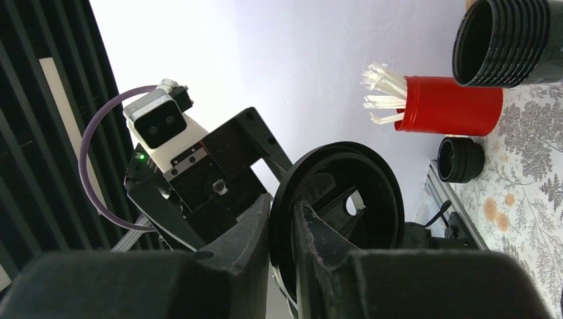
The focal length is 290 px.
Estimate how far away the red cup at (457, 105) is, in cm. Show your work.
Actual span ≈ 15.5 cm
Opposite edges: (406, 102), (501, 109)
Span in pixels = √((501 - 406)² + (109 - 102)²) = 95 px
Distance = focal length · actual span / span in pixels = 290 · 15.5 / 95 = 47.3 cm
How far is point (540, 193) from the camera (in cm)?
37.7
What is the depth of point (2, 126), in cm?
204.7
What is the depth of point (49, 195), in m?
2.293
